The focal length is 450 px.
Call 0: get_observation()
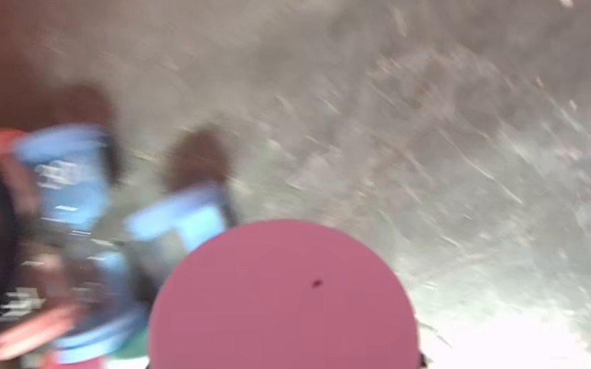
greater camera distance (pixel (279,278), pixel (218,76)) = pixel (218,76)
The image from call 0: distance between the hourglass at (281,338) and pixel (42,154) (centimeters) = 18
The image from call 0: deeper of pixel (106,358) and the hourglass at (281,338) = pixel (106,358)
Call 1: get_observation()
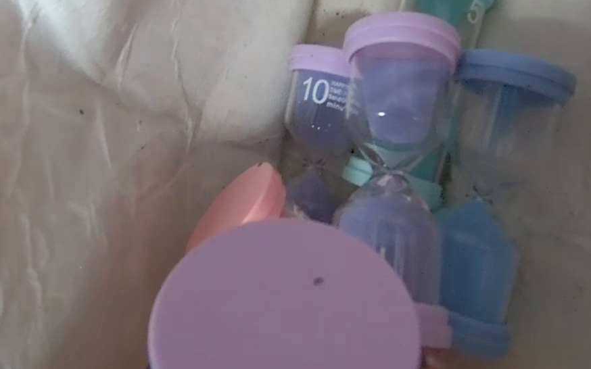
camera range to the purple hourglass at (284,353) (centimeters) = 8
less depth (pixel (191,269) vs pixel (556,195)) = pixel (191,269)
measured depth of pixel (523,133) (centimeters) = 19
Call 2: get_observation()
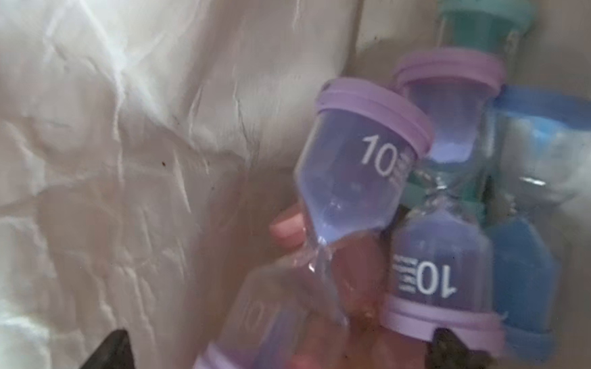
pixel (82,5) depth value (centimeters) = 11
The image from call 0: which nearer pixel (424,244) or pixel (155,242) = pixel (424,244)
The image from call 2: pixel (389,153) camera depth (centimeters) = 15
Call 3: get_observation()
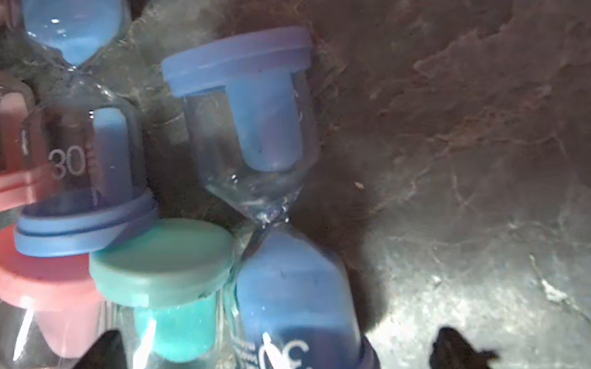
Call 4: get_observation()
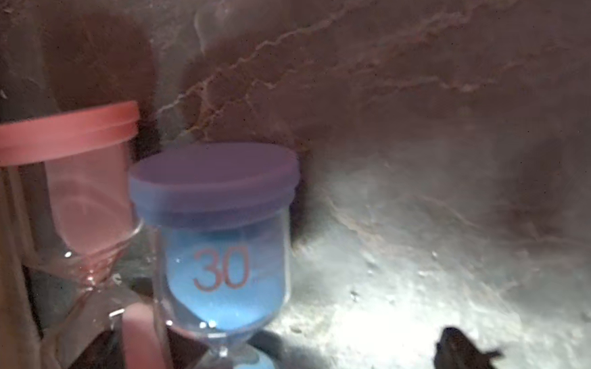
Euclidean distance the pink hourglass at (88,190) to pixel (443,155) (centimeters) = 10
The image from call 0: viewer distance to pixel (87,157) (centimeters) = 22
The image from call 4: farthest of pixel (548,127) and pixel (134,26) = pixel (134,26)
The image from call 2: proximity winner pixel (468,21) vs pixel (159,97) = pixel (159,97)
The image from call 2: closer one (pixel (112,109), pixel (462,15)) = pixel (112,109)
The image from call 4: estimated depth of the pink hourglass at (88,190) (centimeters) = 13
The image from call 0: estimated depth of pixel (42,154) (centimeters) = 21
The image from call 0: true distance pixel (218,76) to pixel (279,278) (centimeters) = 16
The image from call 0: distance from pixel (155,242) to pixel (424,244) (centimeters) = 14
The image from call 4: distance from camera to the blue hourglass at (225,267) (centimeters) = 11
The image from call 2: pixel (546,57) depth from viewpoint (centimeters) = 21
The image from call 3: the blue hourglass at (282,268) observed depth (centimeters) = 13
